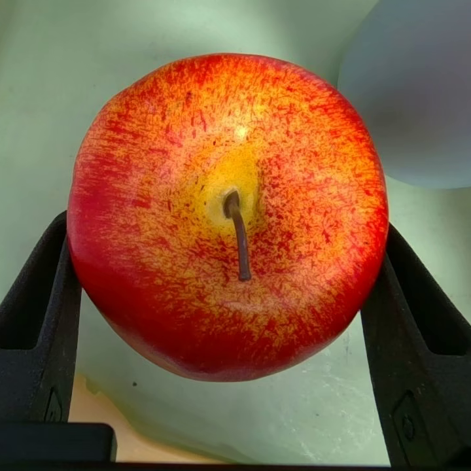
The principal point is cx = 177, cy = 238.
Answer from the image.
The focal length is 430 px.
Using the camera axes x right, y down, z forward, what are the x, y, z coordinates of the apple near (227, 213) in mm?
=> (10, -5, 81)
